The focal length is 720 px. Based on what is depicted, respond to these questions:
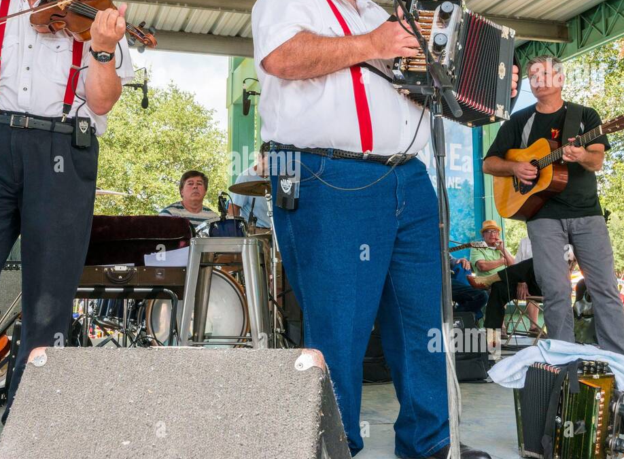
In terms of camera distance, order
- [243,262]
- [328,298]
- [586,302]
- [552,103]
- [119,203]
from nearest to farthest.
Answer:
[328,298], [243,262], [552,103], [586,302], [119,203]

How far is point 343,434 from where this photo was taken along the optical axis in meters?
1.47

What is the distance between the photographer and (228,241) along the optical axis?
3732mm

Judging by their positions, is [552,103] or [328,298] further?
[552,103]

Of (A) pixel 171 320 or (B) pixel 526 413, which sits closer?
(B) pixel 526 413

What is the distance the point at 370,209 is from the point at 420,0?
698 millimetres

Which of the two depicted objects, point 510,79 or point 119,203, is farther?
point 119,203

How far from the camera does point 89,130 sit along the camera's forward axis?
2.60 m

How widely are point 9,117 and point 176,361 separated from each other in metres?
1.57

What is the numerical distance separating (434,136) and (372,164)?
0.50m

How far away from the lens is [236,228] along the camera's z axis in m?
5.26

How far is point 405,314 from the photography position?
254 centimetres

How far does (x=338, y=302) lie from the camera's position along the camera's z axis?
7.83 feet

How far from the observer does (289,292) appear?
17.8ft

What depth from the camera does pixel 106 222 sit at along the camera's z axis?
3.84 metres

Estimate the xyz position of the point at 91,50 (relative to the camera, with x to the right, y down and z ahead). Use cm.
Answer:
(-76, -62, 241)

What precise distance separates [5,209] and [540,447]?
2.15 meters

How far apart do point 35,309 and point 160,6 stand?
282 inches

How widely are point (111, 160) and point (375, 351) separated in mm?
18497

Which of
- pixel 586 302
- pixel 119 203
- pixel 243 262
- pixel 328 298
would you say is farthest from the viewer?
pixel 119 203

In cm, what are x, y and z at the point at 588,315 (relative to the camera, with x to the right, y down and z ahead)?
(242, 75, 649)

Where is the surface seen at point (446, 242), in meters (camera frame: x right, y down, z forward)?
(0.35, 0.03, 1.91)

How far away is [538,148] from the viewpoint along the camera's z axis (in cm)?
480
